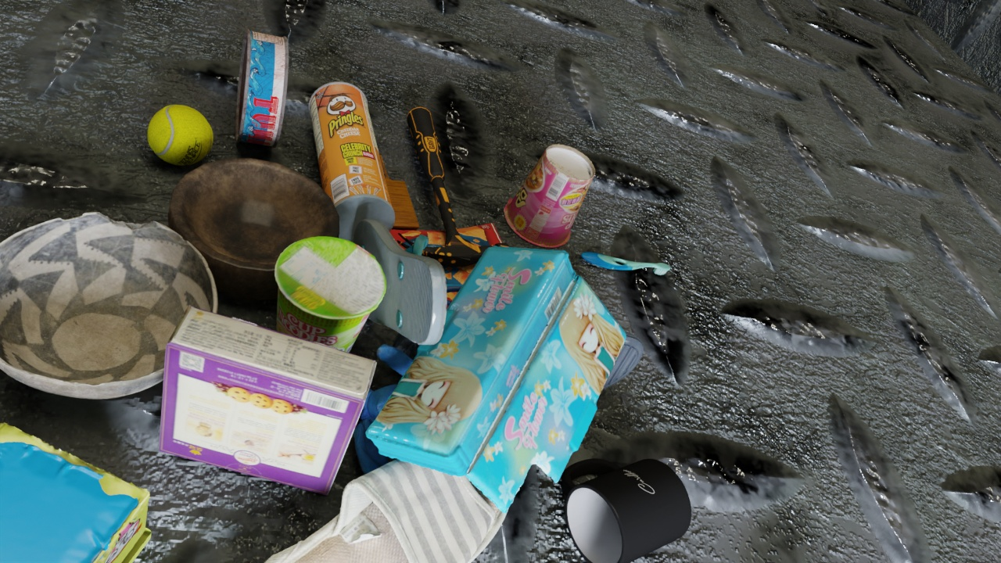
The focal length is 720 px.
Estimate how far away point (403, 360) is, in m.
0.71
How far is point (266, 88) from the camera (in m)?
0.82
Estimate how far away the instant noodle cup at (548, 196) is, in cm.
93.8
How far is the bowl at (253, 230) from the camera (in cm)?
73.0
